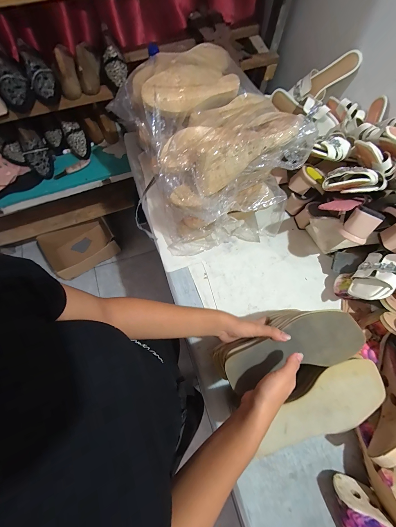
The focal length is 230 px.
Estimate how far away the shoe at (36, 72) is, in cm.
69.1
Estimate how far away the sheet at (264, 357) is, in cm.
37.4
